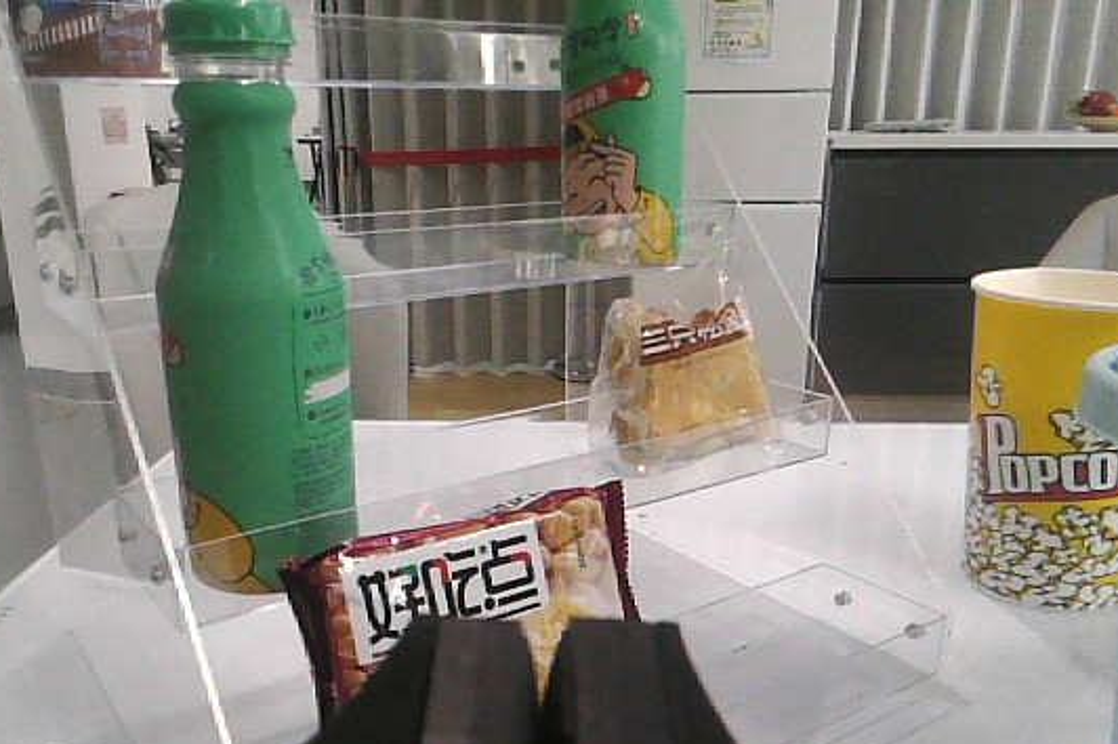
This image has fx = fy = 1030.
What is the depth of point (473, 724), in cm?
9.5
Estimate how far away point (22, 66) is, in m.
0.43
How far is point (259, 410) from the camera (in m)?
0.36
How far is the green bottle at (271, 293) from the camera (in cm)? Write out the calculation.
True span ≈ 6.5 cm
Edges: (156, 300), (347, 290)
Span in pixels = √((347 − 156)² + (300 − 290)²) = 191 px
Depth = focal length × true span / span in pixels = 1030 × 6.5 / 191 = 35.1 cm
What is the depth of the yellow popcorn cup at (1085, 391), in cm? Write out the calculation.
True span ≈ 19.7 cm
Edges: (1068, 609), (1095, 270)
Span in pixels = √((1095 − 1068)² + (609 − 270)²) = 340 px
Depth = focal length × true span / span in pixels = 1030 × 19.7 / 340 = 59.7 cm
